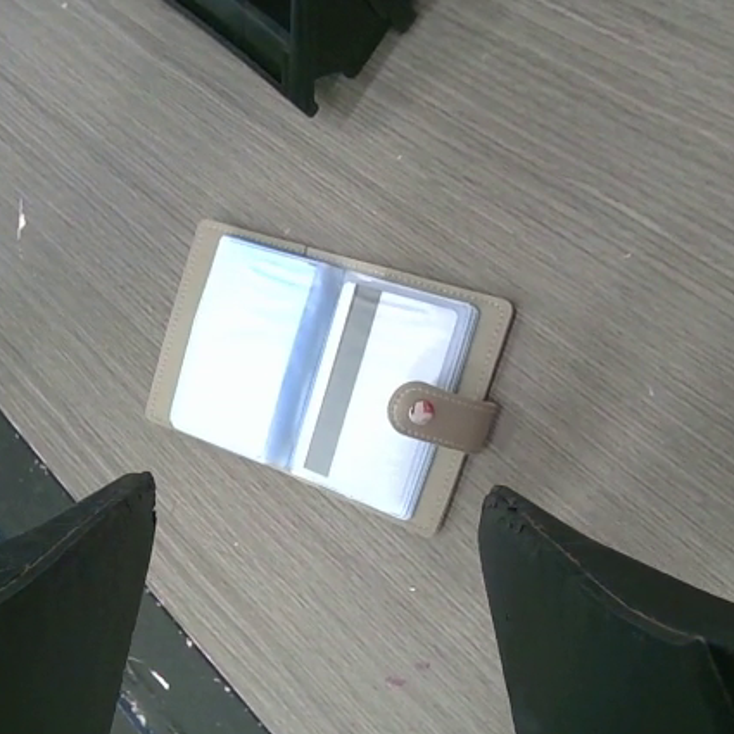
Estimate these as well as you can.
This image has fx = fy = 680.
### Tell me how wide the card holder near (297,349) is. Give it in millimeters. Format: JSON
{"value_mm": 101}

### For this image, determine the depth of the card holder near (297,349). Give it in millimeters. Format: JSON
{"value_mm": 306}

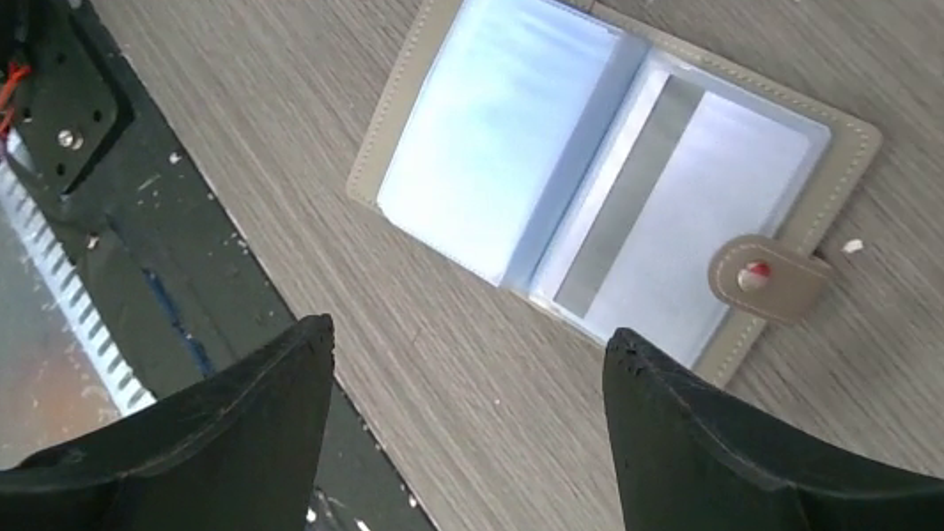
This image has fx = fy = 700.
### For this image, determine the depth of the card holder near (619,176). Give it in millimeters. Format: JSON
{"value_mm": 229}

